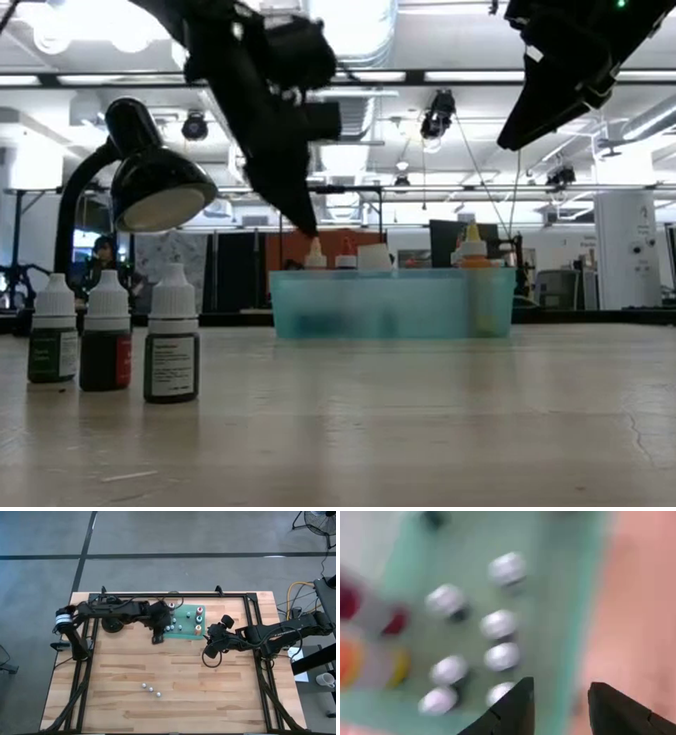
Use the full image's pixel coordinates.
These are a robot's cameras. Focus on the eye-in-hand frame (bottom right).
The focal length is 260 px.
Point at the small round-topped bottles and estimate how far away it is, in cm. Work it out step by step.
Location: (498, 655)
Endpoints: (498, 645), (505, 669)
Size in pixels = √((505 − 498)² + (669 − 645)²) = 25 px
Actual size ≈ 1.9 cm
Depth = focal length × actual size ÷ size in pixels = 260 × 1.9 ÷ 25 = 19.8 cm
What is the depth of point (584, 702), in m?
0.21
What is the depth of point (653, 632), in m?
0.21
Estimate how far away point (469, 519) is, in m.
0.23
